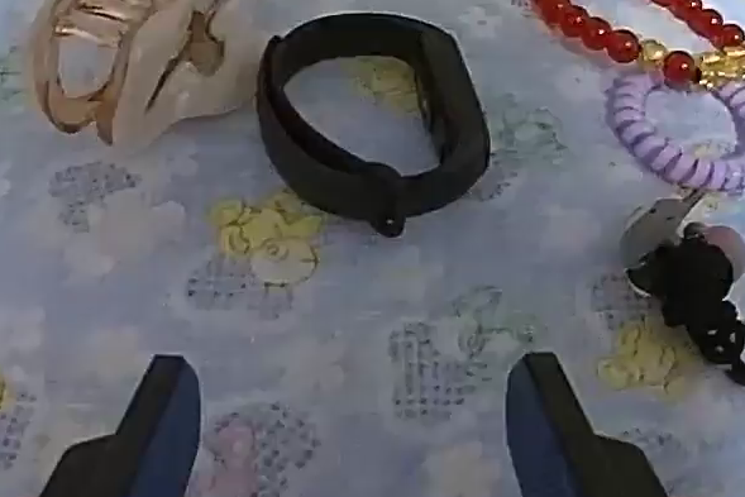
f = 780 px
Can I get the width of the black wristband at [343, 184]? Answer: About 5 cm across.
